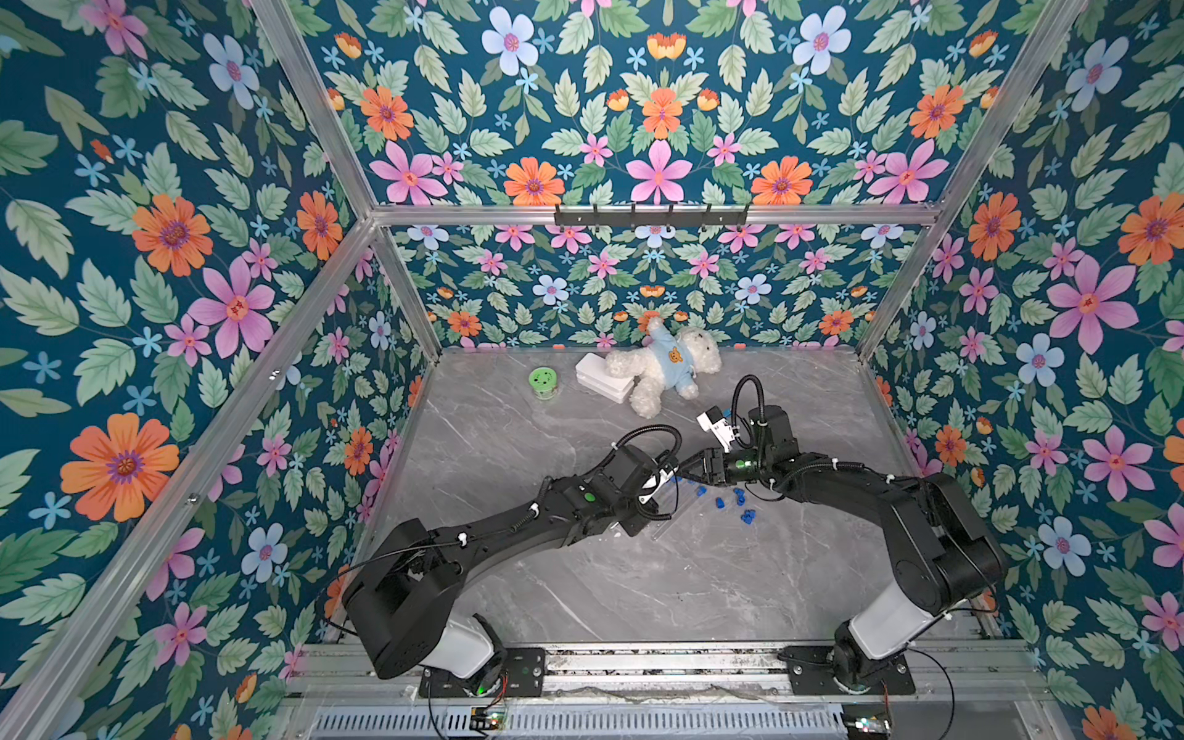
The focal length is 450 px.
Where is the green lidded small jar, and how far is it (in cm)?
(543, 380), 110.5 cm
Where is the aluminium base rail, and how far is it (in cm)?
(322, 671), 76.9 cm
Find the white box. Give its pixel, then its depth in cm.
(593, 373), 111.7 cm
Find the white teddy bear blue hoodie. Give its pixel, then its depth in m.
(666, 361), 1.093 m
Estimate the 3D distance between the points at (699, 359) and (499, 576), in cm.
65.8
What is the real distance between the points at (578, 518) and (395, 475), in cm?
67.0
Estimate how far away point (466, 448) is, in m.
1.041
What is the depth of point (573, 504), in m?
0.598
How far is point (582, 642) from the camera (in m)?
0.792
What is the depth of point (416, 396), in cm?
119.4
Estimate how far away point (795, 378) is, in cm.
117.1
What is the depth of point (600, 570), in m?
0.865
